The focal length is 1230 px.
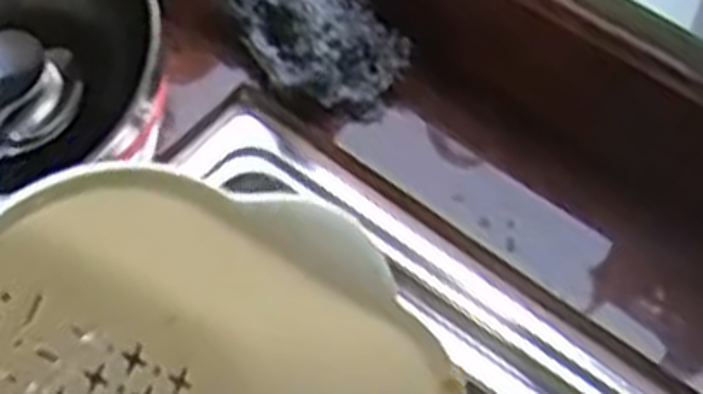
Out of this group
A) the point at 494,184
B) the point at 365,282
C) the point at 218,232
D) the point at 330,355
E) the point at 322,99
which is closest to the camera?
the point at 365,282

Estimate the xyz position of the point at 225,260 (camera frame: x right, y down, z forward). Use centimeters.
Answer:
(-4.7, 2.3, 45.4)

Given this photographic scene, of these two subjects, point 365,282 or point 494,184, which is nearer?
point 365,282

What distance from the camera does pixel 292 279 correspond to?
470 millimetres

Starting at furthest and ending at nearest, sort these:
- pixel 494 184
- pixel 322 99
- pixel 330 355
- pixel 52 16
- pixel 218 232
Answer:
pixel 494 184 > pixel 322 99 > pixel 52 16 > pixel 330 355 > pixel 218 232

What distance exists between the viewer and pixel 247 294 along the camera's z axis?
0.464 meters

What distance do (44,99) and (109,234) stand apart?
0.527 ft

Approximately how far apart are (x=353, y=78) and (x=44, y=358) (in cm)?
25.2

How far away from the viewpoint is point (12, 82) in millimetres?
554

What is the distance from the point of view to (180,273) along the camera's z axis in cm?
44.8

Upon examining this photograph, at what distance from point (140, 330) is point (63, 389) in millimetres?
37

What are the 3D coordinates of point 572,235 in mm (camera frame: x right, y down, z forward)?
(151, 26, 844)

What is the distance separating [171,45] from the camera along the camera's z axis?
652 mm

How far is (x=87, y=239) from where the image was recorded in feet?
1.403

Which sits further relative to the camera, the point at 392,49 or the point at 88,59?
the point at 392,49

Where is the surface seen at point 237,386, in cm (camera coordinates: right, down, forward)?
(-4.5, 7.4, 48.2)

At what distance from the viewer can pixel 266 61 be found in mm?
614

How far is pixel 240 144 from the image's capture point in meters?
0.621

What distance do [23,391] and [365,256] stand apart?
0.420ft

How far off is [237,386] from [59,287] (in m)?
0.089

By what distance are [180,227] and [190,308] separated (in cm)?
3.5

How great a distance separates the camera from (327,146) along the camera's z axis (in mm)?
627

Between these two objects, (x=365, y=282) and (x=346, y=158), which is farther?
(x=346, y=158)
